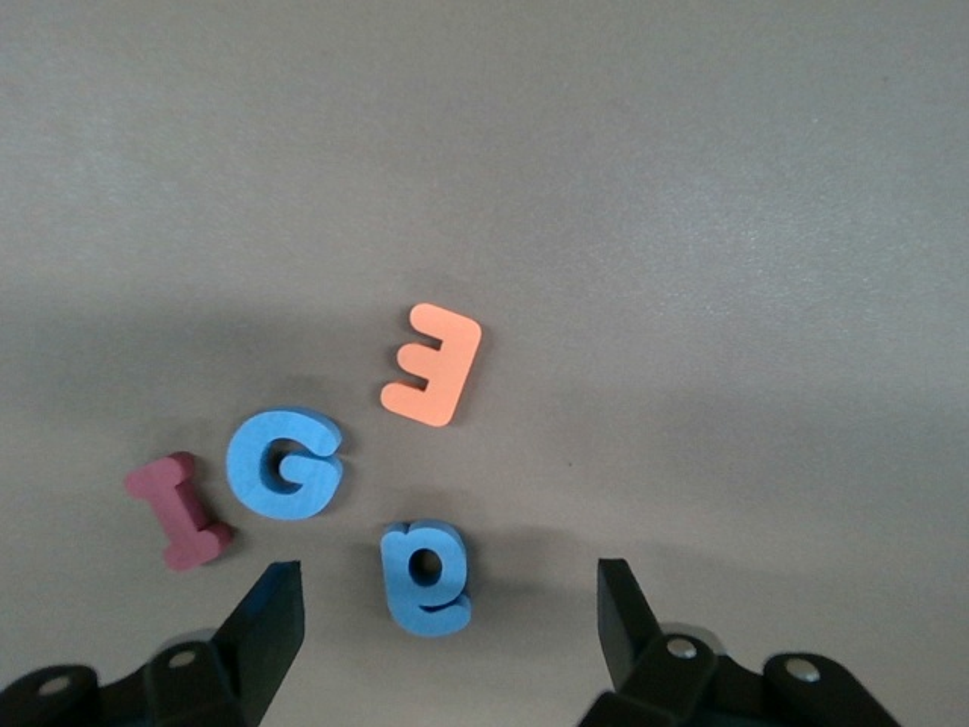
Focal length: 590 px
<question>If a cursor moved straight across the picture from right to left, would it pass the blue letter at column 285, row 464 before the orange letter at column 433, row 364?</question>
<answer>no</answer>
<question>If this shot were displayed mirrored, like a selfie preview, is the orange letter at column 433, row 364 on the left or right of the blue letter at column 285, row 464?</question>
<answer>left</answer>
